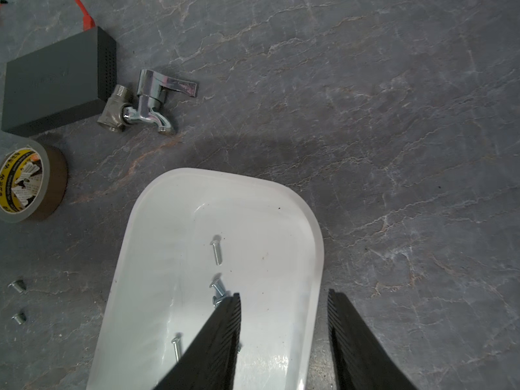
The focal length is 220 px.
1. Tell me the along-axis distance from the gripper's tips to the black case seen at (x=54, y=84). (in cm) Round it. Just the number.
25
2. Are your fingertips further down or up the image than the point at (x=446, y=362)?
up
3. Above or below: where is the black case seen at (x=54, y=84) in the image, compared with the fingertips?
above
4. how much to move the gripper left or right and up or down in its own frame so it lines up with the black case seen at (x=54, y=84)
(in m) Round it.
left 0.31, up 0.07
